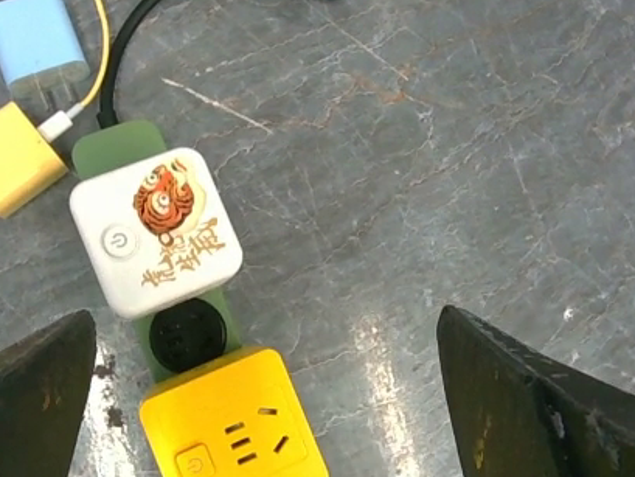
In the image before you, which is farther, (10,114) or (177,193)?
(10,114)

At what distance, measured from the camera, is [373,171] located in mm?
354

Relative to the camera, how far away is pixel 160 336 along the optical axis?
0.286 metres

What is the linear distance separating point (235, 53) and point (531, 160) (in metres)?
0.187

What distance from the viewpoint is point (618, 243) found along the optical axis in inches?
14.96

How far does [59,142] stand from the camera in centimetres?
31.6

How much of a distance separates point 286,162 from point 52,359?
240 mm

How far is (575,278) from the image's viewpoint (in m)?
0.370

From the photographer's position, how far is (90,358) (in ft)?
0.471

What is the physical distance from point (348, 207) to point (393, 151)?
0.143 ft

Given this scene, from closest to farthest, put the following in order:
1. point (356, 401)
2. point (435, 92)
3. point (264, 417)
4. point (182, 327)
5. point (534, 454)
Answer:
point (534, 454)
point (264, 417)
point (182, 327)
point (356, 401)
point (435, 92)

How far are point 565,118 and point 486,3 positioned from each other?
86 mm

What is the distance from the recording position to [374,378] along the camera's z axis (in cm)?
33.6

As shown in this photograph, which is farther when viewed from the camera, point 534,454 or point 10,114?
point 10,114

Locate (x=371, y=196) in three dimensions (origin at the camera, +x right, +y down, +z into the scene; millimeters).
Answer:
(30, -24, 351)

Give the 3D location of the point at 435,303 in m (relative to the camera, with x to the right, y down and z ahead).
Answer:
(0.066, 0.037, 0.350)

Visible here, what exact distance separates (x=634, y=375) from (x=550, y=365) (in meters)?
0.304

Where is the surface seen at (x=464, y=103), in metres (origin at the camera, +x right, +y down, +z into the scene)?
(0.088, -0.081, 0.373)

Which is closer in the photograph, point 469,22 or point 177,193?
point 177,193

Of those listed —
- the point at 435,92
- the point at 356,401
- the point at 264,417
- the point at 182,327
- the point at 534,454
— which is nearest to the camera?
the point at 534,454

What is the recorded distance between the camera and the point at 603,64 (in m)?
0.397

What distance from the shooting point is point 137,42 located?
33.6 cm

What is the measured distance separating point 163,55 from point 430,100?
0.158 m
